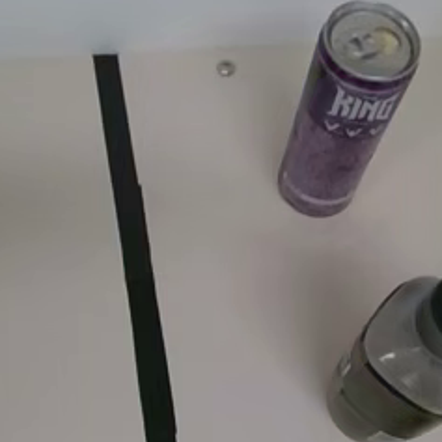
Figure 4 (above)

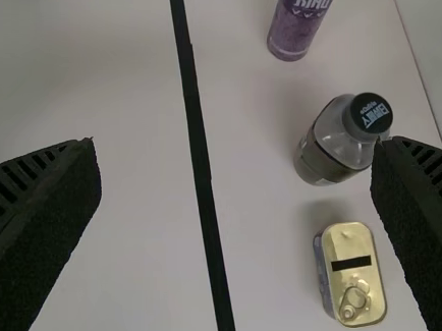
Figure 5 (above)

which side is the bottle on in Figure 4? right
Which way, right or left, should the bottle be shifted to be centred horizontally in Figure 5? left
